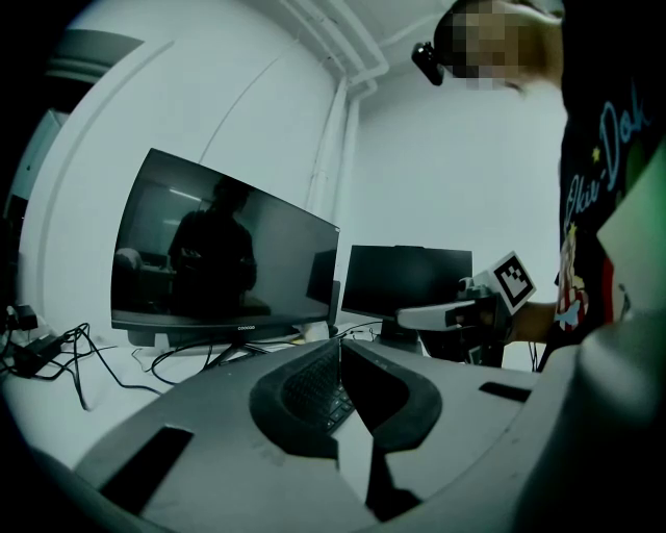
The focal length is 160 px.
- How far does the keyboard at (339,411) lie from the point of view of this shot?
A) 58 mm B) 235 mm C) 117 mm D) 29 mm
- B)
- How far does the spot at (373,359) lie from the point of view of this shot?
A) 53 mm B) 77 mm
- B)
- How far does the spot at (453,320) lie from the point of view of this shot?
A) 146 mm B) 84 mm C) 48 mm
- A)
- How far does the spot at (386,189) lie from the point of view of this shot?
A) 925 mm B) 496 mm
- A)
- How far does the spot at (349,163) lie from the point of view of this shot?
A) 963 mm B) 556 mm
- A)
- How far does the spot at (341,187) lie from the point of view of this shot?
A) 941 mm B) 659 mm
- A)
